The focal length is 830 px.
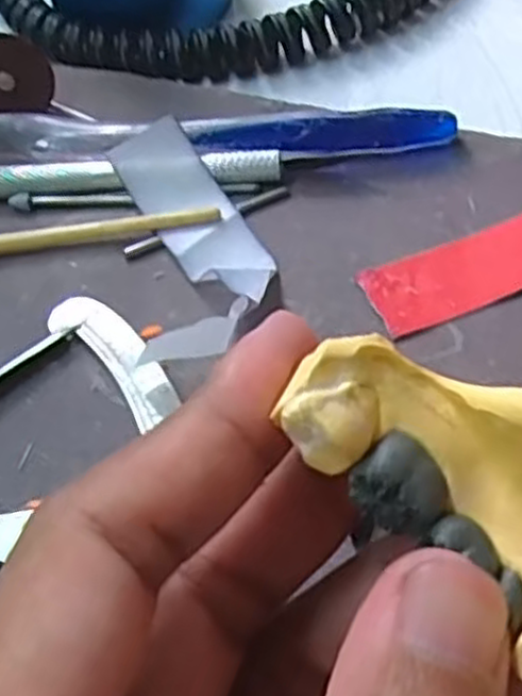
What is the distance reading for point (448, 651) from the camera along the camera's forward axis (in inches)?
3.65

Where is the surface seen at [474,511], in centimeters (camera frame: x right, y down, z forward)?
(2.7, 2.1, 10.5)

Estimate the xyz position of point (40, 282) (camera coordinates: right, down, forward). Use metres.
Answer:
(-0.053, -0.016, 0.200)

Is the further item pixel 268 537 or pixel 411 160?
pixel 411 160

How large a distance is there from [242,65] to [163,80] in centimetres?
2.4

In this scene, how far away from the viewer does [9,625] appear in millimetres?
92

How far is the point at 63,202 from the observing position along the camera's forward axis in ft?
0.70

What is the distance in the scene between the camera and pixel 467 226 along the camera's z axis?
0.648 feet

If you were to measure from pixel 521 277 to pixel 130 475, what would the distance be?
117 mm

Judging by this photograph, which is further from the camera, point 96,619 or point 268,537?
point 268,537

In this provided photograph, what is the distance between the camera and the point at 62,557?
9.6 cm

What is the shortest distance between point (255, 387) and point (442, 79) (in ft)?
0.53

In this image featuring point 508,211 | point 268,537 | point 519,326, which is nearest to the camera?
point 268,537

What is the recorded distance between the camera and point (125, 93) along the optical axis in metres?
0.24

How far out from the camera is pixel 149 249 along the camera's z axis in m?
0.20

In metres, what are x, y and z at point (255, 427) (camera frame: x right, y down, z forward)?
(-0.001, 0.010, 0.107)

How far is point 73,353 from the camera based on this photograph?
0.608 ft

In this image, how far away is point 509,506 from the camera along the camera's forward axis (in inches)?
4.13

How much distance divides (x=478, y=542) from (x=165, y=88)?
17.8 cm

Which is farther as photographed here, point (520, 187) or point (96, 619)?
point (520, 187)

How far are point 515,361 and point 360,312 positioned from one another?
0.114ft

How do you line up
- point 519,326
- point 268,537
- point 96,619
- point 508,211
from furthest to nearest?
point 508,211 → point 519,326 → point 268,537 → point 96,619

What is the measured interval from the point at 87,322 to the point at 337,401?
0.326 feet
